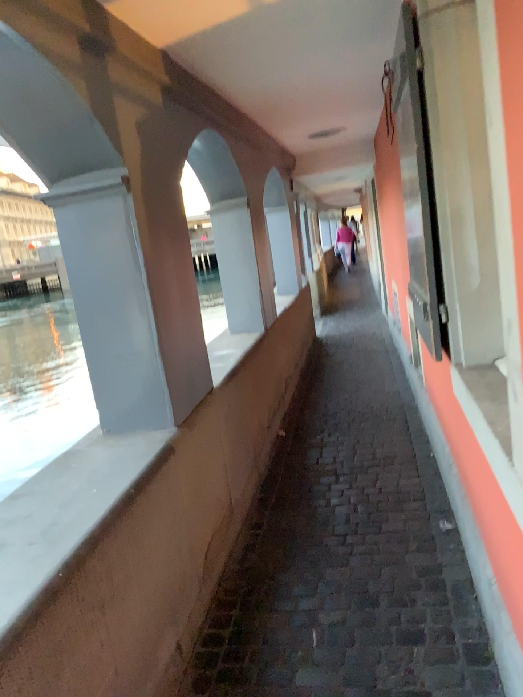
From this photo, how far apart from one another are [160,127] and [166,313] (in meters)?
0.74

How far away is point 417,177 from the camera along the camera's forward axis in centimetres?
209

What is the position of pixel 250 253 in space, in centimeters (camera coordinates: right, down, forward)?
(-7, -67, 442)

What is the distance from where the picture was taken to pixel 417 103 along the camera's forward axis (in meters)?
2.04

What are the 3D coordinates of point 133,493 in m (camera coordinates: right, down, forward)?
(-0.38, 0.46, 1.75)

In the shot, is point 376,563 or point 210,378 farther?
point 210,378

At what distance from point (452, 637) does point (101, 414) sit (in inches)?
59.0

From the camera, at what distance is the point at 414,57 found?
6.67 ft

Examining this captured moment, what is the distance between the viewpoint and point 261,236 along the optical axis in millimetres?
4484

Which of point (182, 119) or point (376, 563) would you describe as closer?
point (376, 563)

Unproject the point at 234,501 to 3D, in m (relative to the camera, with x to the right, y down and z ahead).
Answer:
(-0.13, 0.79, 2.85)

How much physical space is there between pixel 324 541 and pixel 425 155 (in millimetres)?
1687

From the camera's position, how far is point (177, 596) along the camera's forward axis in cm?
196

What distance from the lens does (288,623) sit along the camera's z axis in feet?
6.87

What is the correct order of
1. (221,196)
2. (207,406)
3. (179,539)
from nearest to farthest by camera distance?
(179,539)
(207,406)
(221,196)

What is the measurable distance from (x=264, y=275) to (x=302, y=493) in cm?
191

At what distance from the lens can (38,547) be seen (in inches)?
57.0

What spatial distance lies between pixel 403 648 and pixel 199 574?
78 centimetres

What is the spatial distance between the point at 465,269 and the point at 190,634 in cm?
161

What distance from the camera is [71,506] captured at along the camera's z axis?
1.67m

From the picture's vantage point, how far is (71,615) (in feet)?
4.31

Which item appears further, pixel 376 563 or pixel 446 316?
pixel 376 563

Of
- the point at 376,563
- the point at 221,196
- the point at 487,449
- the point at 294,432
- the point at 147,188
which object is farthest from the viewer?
the point at 294,432
